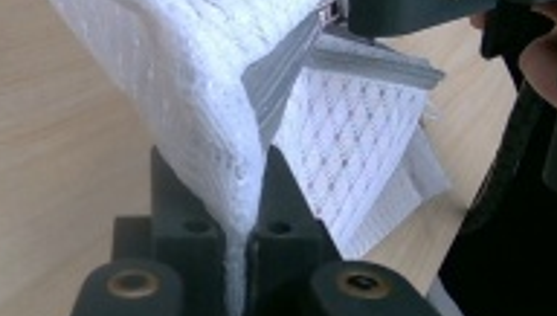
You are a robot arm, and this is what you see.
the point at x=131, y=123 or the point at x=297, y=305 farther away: The point at x=131, y=123.
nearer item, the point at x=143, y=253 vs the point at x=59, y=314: The point at x=143, y=253.
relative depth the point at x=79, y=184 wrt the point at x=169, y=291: 91 mm.
